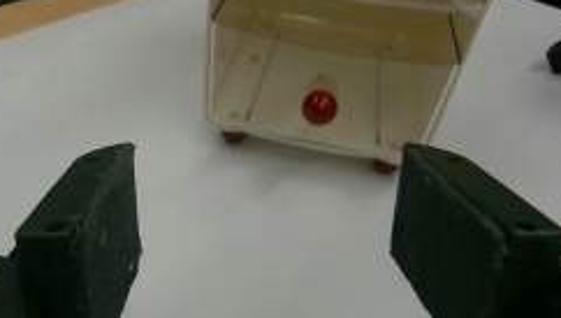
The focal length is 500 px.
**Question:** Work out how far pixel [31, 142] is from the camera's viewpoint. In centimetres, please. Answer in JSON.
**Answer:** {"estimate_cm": 28.2}

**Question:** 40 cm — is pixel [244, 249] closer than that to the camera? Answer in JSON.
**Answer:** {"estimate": true}

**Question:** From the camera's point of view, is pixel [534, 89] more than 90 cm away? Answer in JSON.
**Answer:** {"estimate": false}

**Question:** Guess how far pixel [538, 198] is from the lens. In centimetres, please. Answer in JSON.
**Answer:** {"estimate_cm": 30.7}

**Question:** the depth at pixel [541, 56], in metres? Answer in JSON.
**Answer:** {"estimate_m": 0.459}

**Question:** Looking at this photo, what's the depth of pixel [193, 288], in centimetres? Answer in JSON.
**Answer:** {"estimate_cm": 22.2}

